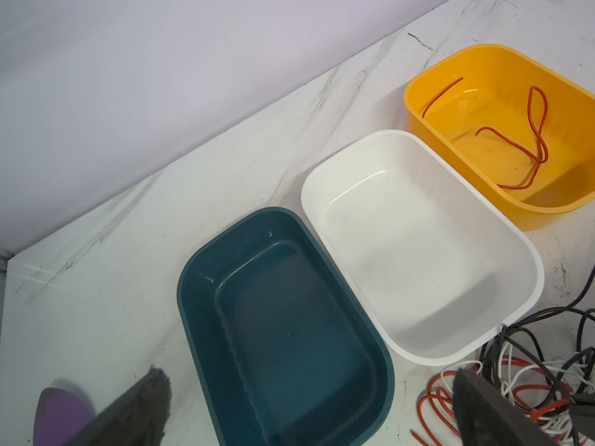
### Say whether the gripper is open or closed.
The gripper is open.

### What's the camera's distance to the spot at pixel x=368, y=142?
Around 36.1 cm

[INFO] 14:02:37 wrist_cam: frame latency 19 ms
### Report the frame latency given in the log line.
19 ms

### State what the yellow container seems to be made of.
It seems to be made of plastic.

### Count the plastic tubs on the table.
Three tubs

